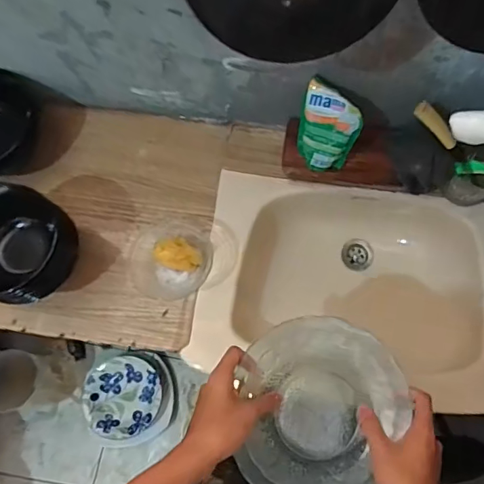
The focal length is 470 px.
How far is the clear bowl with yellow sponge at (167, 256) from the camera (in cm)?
72.6
